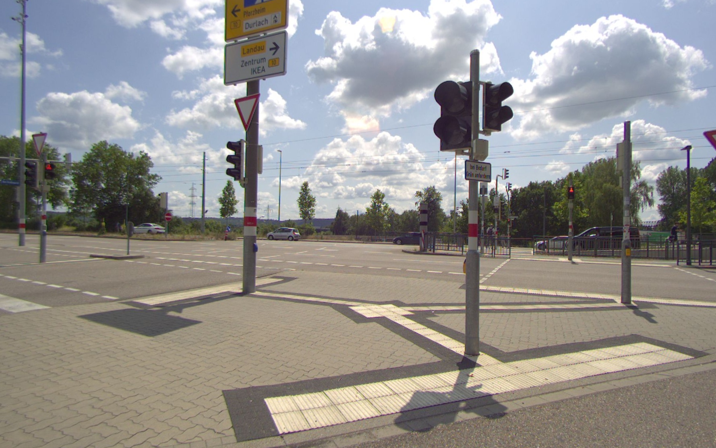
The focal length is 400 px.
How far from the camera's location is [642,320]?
6.27 meters

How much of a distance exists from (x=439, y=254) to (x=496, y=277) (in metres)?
6.97

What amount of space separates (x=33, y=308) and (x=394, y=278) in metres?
7.18

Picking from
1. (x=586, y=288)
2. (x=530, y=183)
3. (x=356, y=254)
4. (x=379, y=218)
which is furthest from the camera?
(x=530, y=183)

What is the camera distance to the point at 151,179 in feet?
232

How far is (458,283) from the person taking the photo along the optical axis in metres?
9.82

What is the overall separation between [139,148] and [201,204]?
17669mm

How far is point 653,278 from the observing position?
11.4 metres

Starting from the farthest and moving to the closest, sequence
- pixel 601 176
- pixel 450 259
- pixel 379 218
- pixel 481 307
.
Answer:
1. pixel 601 176
2. pixel 379 218
3. pixel 450 259
4. pixel 481 307

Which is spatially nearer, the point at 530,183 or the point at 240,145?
the point at 240,145

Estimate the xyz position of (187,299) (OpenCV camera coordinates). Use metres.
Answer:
(-3.27, 1.38, 7.55)

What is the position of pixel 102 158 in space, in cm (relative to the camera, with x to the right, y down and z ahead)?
(-4116, -1015, 6408)

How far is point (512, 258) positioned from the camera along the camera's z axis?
16.9 metres

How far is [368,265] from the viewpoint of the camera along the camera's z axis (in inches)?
533

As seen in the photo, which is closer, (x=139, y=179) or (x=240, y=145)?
(x=240, y=145)

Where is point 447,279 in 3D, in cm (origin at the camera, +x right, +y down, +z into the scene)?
(238, 141, 1051)

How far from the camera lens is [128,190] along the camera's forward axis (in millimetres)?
65553

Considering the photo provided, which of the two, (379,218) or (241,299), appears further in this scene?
(379,218)

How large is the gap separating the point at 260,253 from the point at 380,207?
38.1m

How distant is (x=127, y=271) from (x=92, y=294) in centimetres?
363

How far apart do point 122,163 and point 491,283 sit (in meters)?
70.8

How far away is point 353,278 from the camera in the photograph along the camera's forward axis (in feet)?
33.2

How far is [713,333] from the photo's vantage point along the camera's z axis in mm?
5509
